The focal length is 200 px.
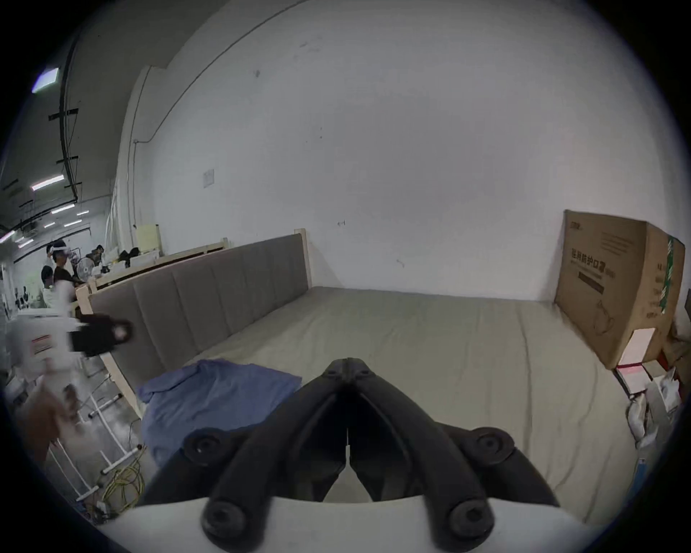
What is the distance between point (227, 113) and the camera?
1226mm

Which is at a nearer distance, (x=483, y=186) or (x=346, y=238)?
(x=483, y=186)

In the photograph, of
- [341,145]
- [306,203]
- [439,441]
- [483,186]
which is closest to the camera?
[439,441]

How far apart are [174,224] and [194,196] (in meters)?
0.715

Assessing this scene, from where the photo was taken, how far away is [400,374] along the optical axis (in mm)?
510

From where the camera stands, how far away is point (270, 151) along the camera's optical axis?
46.53 inches

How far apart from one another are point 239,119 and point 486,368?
2138 mm

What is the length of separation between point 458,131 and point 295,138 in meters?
0.953

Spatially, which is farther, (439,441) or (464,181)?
(464,181)

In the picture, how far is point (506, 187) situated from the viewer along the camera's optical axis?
722 millimetres

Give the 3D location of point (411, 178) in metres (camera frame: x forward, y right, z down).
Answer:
(0.912, 0.330, -0.493)

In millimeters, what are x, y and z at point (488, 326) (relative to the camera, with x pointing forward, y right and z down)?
(661, 563, 193)

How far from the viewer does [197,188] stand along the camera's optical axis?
1.620 m

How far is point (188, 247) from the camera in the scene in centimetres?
194.5

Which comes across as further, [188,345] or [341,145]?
[341,145]

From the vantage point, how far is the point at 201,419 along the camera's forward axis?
34.8 cm

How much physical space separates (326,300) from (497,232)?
37.60 inches

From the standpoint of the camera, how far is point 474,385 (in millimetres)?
415

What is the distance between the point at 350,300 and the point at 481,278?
2.285ft

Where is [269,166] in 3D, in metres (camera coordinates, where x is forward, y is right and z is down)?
(1.219, -0.528, -0.765)

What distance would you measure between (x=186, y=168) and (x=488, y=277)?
2.914 metres

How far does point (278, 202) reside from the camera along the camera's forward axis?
1268mm

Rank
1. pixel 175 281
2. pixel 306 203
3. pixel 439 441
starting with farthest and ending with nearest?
pixel 306 203
pixel 175 281
pixel 439 441
